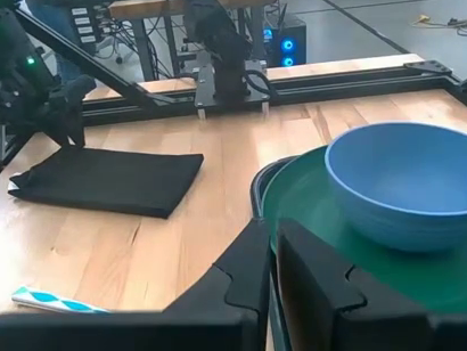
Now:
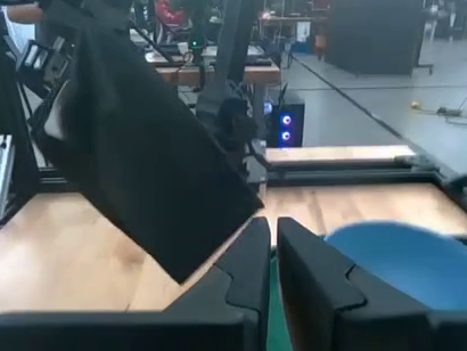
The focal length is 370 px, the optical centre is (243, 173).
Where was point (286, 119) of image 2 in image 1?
[287, 44]
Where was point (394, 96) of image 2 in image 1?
[401, 11]
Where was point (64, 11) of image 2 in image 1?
out of view
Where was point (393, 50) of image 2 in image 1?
out of view
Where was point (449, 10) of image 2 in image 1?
out of view
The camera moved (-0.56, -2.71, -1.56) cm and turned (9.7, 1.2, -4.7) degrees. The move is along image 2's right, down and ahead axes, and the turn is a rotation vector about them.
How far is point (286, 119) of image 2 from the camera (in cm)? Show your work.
Match in image 1: (287, 44)
Lens distortion: small
Corrected for the turn = (287, 44) rotated by (-9.7, -1.2, 4.7) degrees = (285, 115)
Parallax in y = 115 - 119 = -4 px, too small to triangulate
Depth by eye ~ 274.0 cm
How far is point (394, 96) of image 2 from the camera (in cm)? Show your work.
Match in image 1: (401, 11)
Lens distortion: small
Corrected for the turn = (401, 11) rotated by (-9.7, -1.2, 4.7) degrees = (393, 94)
Parallax in y = 94 - 96 = -2 px, too small to triangulate
Depth by eye ~ 477.8 cm
